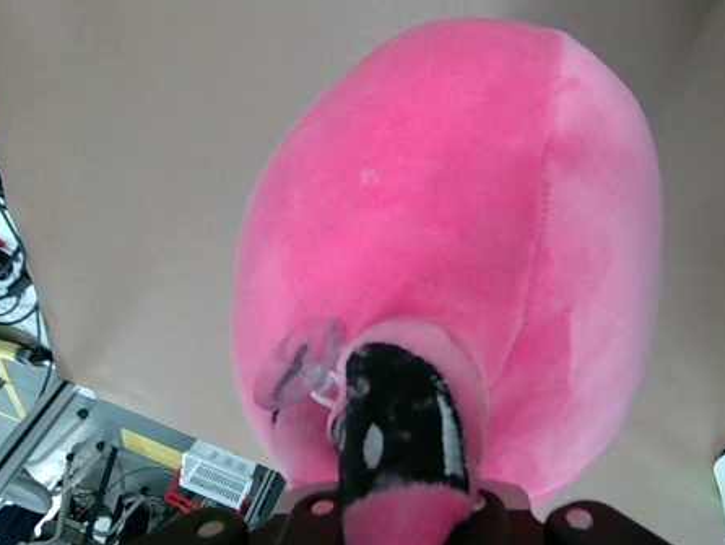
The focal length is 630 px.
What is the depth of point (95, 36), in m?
0.569
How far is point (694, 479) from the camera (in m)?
0.821
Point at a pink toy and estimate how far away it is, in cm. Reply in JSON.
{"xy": [452, 233], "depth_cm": 13.9}
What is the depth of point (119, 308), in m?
0.906
